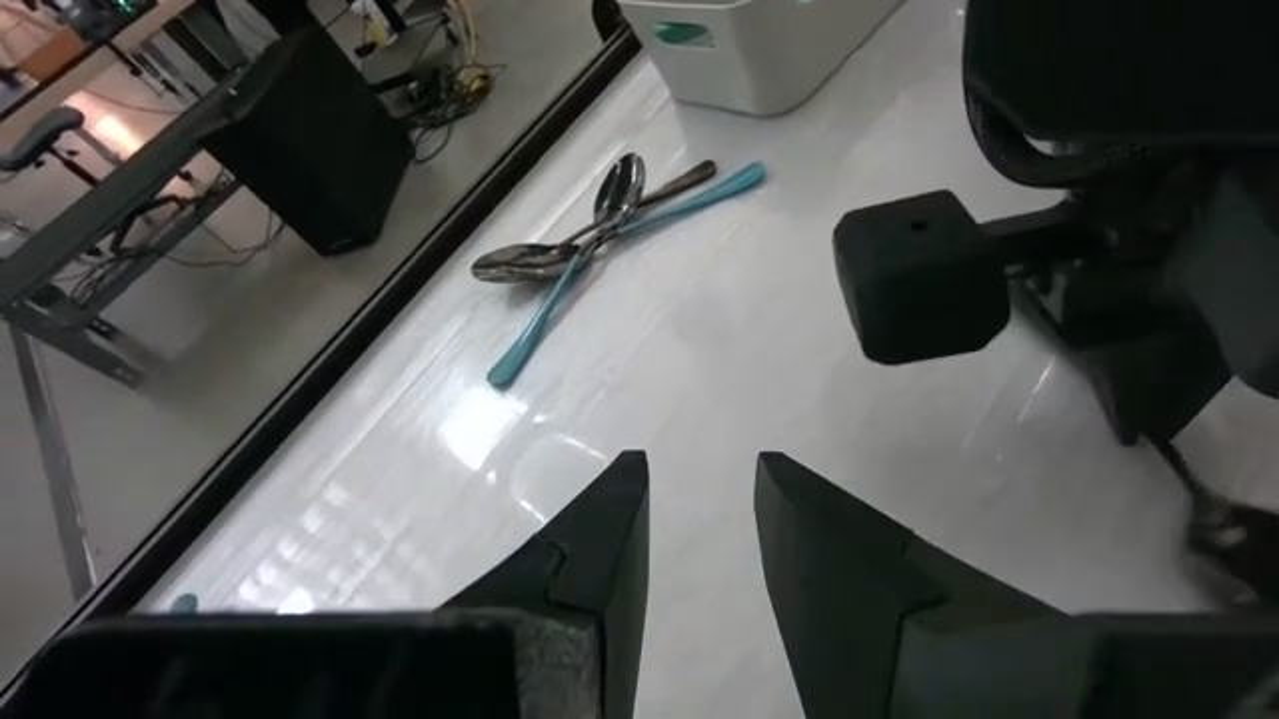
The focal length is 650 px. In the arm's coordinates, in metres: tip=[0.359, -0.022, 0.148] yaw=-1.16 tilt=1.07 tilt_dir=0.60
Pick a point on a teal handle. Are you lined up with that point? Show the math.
Teal handle: pixel (744, 180)
Where the gripper would land if lowered straight down: (830, 691)
Offset right in the picture ≈ 0.001 m
Offset up in the picture ≈ 0.281 m
Picture right, in the arm's axes = (cos(yaw), sin(yaw)) = (cos(-1.16), sin(-1.16)) = (0.399, -0.917)
Picture up, in the arm's axes = (-sin(yaw), cos(yaw)) = (0.917, 0.399)
Move = offset right · picture right + offset up · picture up = 0.001 · (0.399, -0.917) + 0.281 · (0.917, 0.399) = (0.258, 0.111) m
New position = tip + move = (0.359, -0.022) + (0.258, 0.111) = (0.617, 0.089) m
Length of the move = √(0.258² + 0.111²) = 0.281 m
Lined up (within 0.02 m)? 0.281 ≥ 0.02, so no
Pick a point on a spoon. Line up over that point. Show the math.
Spoon: pixel (516, 262)
Where the gripper would land if lowered straight down: (830, 691)
Offset right in the picture ≈ -0.147 m
Offset up in the picture ≈ 0.258 m
Picture right, in the arm's axes = (cos(yaw), sin(yaw)) = (cos(-1.16), sin(-1.16)) = (0.399, -0.917)
Picture up, in the arm's axes = (-sin(yaw), cos(yaw)) = (0.917, 0.399)
Move = offset right · picture right + offset up · picture up = -0.147 · (0.399, -0.917) + 0.258 · (0.917, 0.399) = (0.178, 0.238) m
New position = tip + move = (0.359, -0.022) + (0.178, 0.238) = (0.537, 0.216) m
Length of the move = √(0.178² + 0.238²) = 0.297 m
Lined up already (within 0.02 m)? 0.297 ≥ 0.02, so no
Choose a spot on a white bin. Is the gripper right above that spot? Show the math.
White bin: pixel (748, 52)
Where the gripper would land if lowered straight down: (830, 691)
Offset right in the picture ≈ 0.022 m (as if seen from straight overhead; perspective puts the point's pixel left of the landing spot)
Offset up in the picture ≈ 0.333 m
Picture right, in the arm's axes = (cos(yaw), sin(yaw)) = (cos(-1.16), sin(-1.16)) = (0.399, -0.917)
Picture up, in the arm's axes = (-sin(yaw), cos(yaw)) = (0.917, 0.399)
Move = offset right · picture right + offset up · picture up = 0.022 · (0.399, -0.917) + 0.333 · (0.917, 0.399) = (0.314, 0.113) m
New position = tip + move = (0.359, -0.022) + (0.314, 0.113) = (0.673, 0.091) m
Length of the move = √(0.314² + 0.113²) = 0.334 m
Lined up (within 0.02 m)? 0.334 ≥ 0.02, so no
